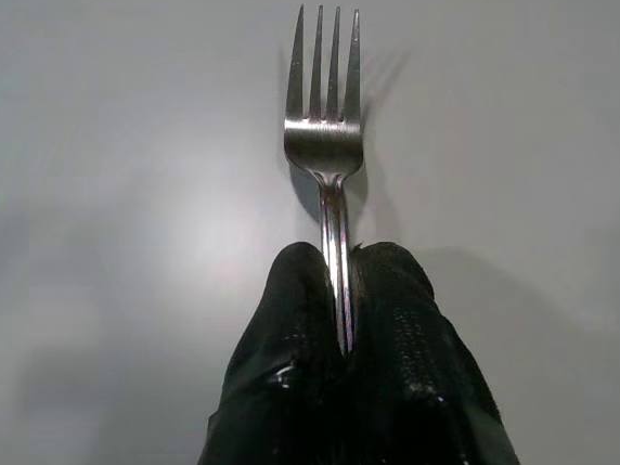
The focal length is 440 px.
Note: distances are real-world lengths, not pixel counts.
point-to-point distance the point at (299, 158)–the point at (348, 142) - 1.5 centimetres.
dist the point at (288, 118) to the point at (325, 201) - 2.4 centimetres.
the point at (299, 158) depth value - 12.1 centimetres.
sensor-to-point at (298, 141) distance - 11.9 centimetres.
dist the point at (287, 152) to the point at (298, 141) - 0.4 centimetres.
camera depth of the point at (288, 118) - 11.5 centimetres.
